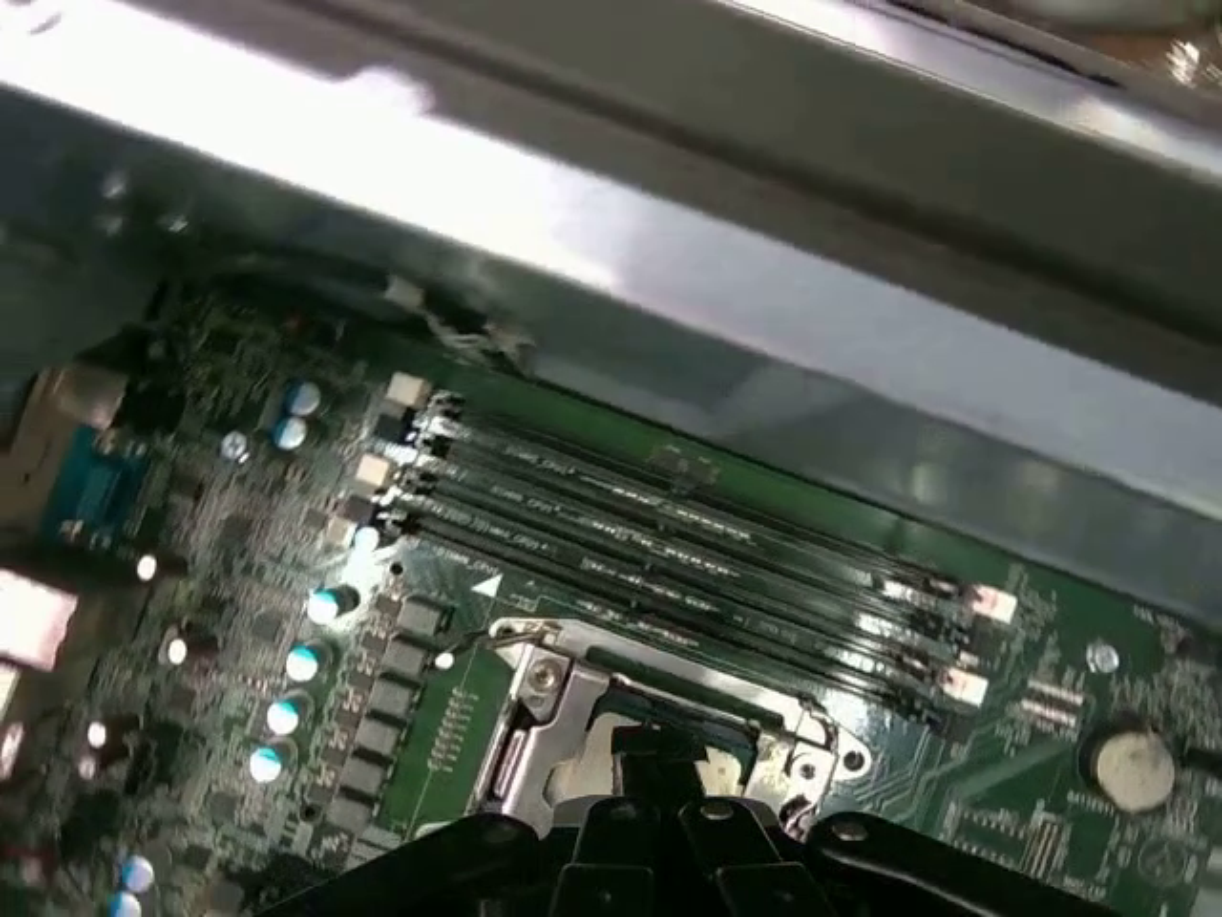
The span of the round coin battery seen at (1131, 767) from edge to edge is 2.2 centimetres.
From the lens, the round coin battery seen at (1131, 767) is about 18.8 centimetres away.
